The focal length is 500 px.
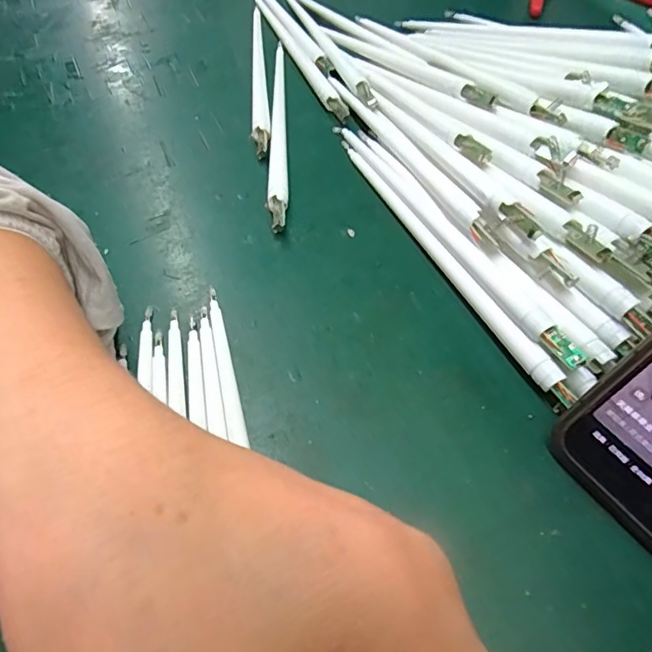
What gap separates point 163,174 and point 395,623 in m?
0.281

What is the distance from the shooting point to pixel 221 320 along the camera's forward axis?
0.779 ft

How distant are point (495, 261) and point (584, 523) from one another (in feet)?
0.383

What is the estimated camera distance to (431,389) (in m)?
0.228

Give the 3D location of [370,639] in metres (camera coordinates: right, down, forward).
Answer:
(0.007, 0.051, 0.084)

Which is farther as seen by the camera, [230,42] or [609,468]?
[230,42]

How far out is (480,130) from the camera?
0.918 ft

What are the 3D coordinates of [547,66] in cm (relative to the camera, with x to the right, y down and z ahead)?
(12.6, -15.0, 30.4)

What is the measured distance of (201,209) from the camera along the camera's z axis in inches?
11.27

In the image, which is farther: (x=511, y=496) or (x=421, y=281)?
(x=421, y=281)

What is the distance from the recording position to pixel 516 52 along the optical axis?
32.3cm

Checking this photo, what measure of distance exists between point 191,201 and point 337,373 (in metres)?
0.140

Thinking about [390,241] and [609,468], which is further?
[390,241]

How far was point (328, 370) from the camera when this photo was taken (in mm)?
228

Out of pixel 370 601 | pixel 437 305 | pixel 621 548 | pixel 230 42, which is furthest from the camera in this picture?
pixel 230 42

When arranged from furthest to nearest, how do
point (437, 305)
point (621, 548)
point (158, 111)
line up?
point (158, 111) > point (437, 305) > point (621, 548)

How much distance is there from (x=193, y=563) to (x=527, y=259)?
0.690 feet

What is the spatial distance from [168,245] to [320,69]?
0.194 meters

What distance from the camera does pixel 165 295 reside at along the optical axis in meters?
0.245

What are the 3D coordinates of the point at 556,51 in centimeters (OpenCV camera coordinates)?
(13.6, -16.4, 31.5)

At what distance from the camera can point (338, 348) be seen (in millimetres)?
236

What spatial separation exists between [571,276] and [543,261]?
0.050 ft

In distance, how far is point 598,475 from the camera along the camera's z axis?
0.199 meters
